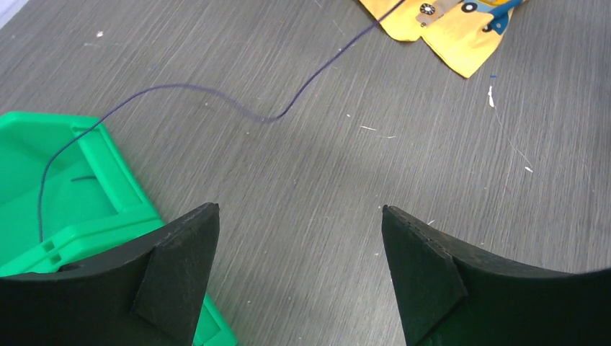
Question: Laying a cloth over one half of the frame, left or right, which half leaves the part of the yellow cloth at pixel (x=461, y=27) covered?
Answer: right

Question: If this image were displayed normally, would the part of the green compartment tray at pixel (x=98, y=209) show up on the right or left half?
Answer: left

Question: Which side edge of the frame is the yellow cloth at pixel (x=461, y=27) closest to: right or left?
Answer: right

